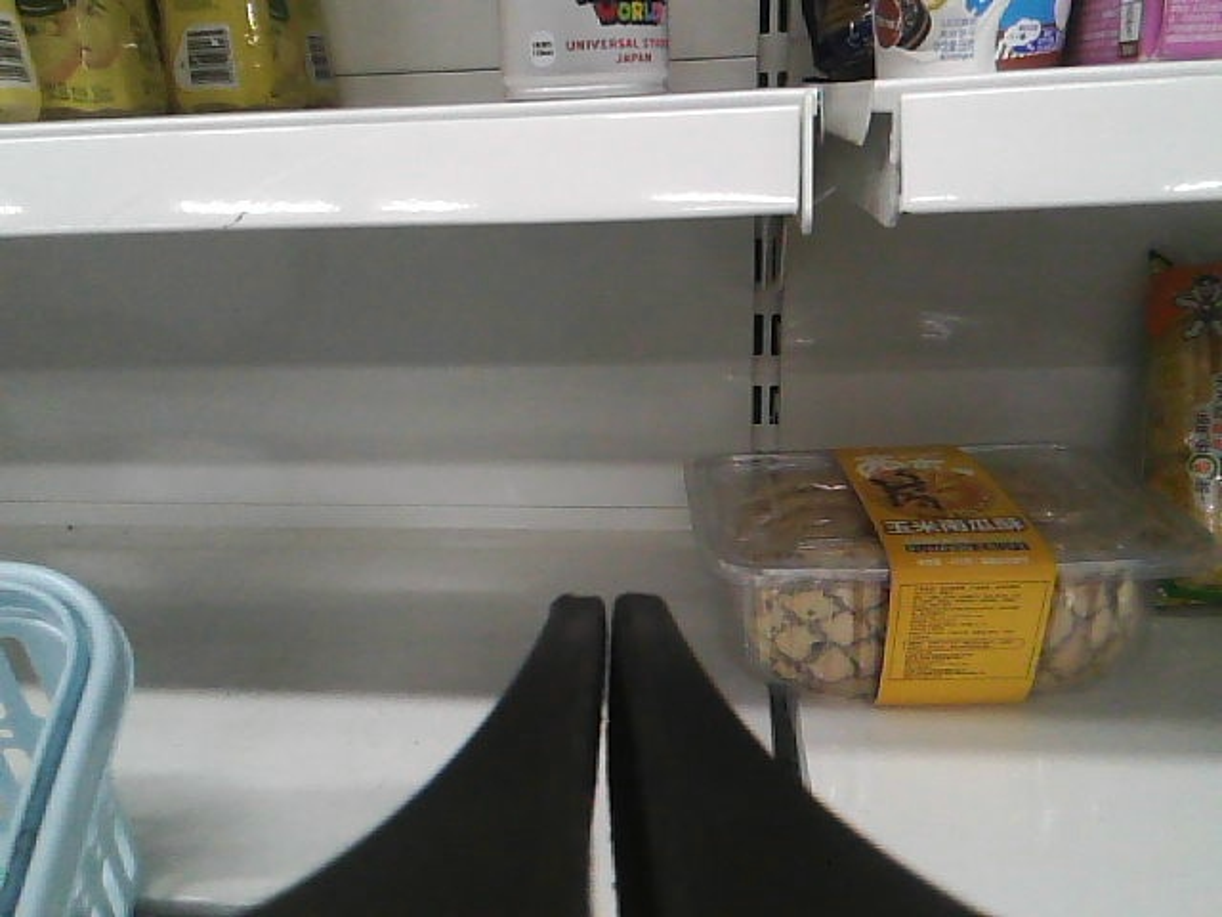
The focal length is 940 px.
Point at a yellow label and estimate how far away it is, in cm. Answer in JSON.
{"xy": [917, 572], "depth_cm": 42.8}
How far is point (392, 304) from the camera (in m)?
0.647
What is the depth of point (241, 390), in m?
0.683
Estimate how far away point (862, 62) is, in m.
0.455
